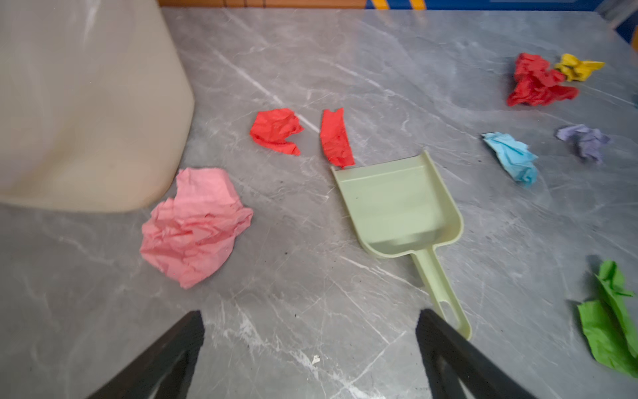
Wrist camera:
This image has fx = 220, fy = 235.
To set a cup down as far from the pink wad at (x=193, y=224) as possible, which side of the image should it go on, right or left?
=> right
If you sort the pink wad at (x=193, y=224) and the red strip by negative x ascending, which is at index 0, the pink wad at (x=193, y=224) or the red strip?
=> the red strip
